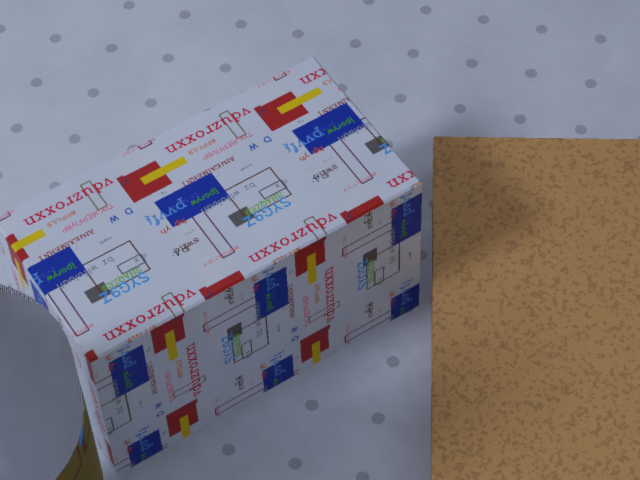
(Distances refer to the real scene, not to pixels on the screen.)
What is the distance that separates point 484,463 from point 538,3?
23.4 cm

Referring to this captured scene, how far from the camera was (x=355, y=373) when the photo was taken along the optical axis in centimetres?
70.1

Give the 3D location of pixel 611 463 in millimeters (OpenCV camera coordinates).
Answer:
(100, 76, 653)

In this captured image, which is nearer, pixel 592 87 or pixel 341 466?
pixel 341 466

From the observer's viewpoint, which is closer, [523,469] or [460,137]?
[523,469]

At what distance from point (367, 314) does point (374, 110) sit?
10.9cm

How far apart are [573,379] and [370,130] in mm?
113

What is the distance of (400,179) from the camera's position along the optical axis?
65.5 centimetres

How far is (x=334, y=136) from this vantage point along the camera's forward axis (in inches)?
26.24

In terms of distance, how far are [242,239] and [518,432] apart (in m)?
0.12

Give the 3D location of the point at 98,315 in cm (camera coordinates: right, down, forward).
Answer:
(-7.3, 2.5, 62.6)

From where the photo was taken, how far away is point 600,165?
72.7 centimetres

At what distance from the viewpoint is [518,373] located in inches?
26.55

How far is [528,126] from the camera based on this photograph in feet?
2.51

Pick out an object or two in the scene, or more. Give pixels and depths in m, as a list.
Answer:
- box [221, 257]: 0.638 m

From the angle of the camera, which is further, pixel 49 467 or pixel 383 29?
pixel 383 29

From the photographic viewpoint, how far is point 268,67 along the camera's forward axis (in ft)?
2.58

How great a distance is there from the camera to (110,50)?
79.5 centimetres
